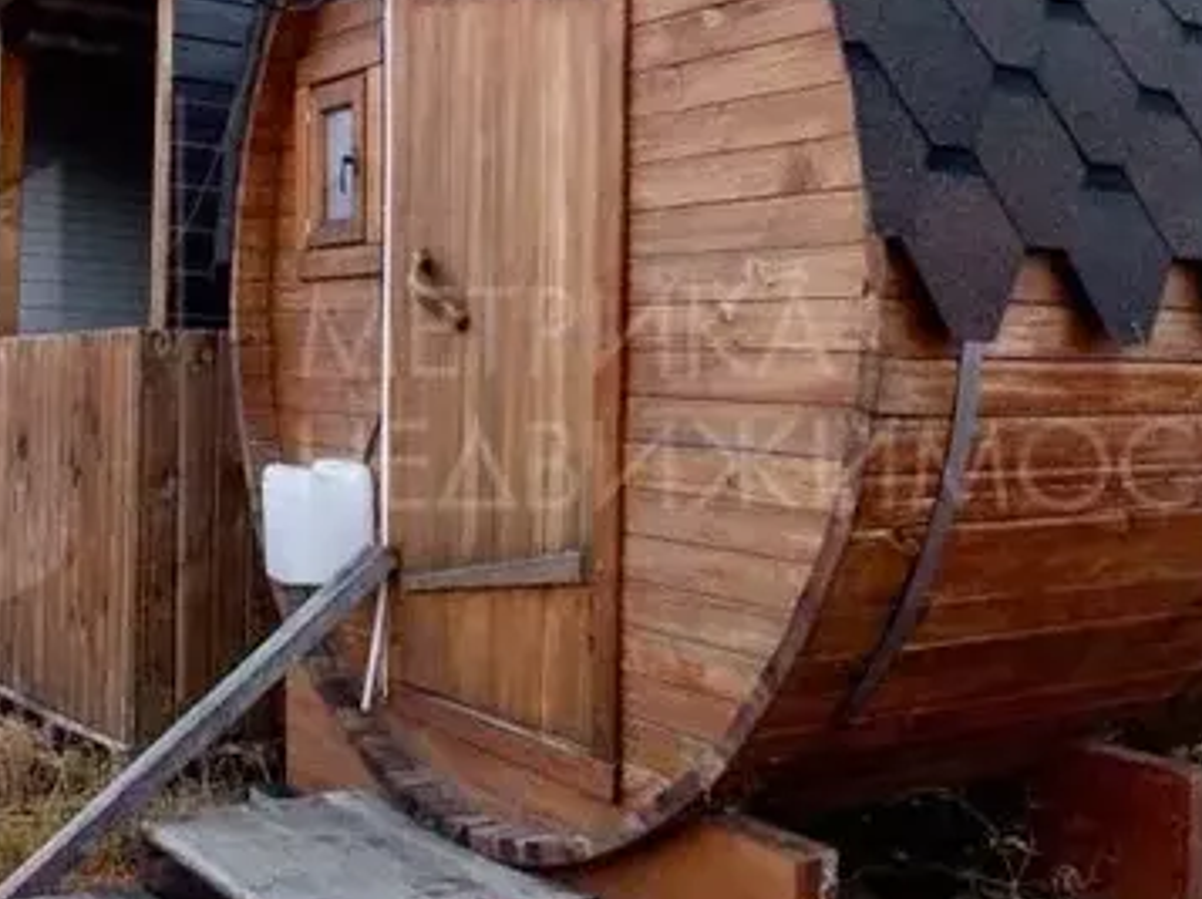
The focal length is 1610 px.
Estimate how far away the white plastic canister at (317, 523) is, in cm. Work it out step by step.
Opposite edges: (317, 459), (317, 588)
Real span ≈ 32.6 cm
Span in the image = 588 - 459 = 129 px
Depth = focal length × real span / span in the image = 1610 × 32.6 / 129 = 406.9 cm
